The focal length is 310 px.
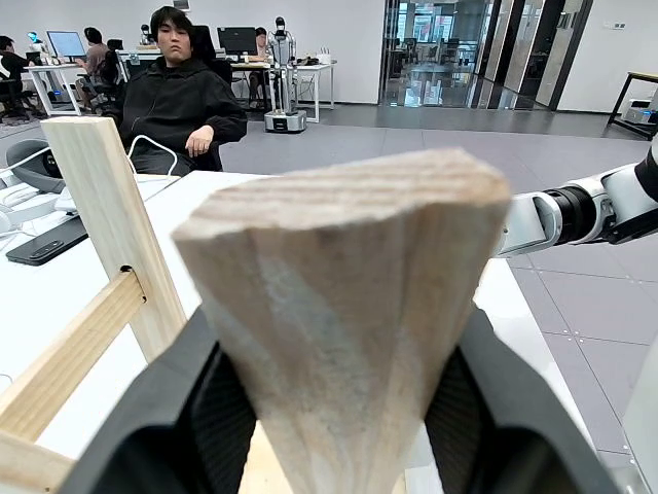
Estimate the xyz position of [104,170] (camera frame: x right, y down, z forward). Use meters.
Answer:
(-0.132, -0.057, 0.179)

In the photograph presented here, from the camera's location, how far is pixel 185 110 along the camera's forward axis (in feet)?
4.834

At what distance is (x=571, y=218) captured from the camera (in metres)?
0.314

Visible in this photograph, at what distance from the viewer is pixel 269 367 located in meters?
0.064

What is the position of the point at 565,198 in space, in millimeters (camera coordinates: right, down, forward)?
(234, -74, 318)

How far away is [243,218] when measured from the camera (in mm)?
49

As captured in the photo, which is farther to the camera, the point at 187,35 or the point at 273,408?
the point at 187,35

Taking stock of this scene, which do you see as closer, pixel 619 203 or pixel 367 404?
pixel 367 404

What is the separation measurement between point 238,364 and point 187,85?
5.924 feet

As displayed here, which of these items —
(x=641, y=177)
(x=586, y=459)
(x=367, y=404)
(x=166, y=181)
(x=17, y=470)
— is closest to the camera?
(x=586, y=459)

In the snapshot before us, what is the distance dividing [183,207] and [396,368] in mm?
661

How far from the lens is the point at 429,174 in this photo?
0.051m

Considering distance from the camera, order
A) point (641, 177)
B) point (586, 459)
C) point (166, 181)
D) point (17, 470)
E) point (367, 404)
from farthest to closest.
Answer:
point (166, 181), point (641, 177), point (17, 470), point (367, 404), point (586, 459)

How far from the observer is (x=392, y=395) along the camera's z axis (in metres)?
0.066

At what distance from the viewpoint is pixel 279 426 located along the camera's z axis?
76 millimetres

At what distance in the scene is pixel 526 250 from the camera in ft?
1.096

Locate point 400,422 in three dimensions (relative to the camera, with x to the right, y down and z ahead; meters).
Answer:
(0.015, 0.036, 0.073)

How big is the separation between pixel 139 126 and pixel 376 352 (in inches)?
68.61

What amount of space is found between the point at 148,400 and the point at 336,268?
0.129ft

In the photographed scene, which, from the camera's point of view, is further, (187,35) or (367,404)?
(187,35)

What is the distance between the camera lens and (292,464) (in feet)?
0.281

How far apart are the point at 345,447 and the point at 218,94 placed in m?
1.783
